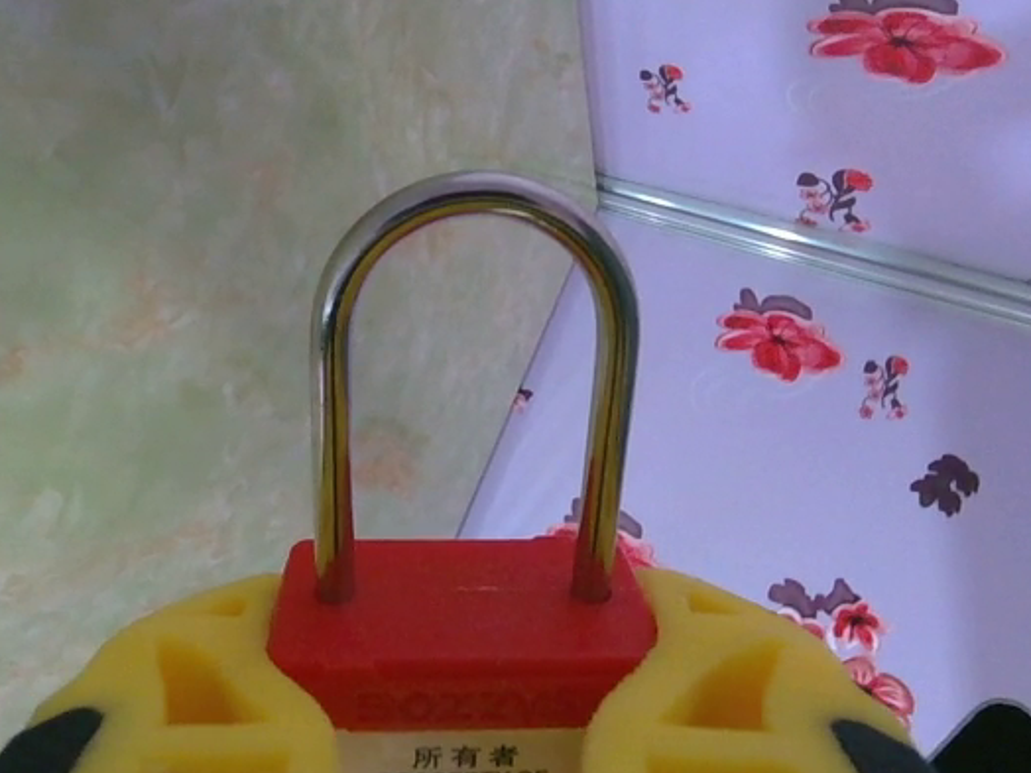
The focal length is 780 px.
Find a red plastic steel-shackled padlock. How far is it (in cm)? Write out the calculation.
Position in the image: (457, 634)
Opposite edges: (462, 176), (462, 728)
Size in the image = 728 - 176 = 552 px
Actual size ≈ 4.9 cm
Distance = focal length · actual size / size in the image = 780 · 4.9 / 552 = 6.9 cm
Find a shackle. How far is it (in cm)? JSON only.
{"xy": [453, 195], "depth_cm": 6.8}
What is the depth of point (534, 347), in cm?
76.7
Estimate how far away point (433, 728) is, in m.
0.069
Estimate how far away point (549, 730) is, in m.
0.060
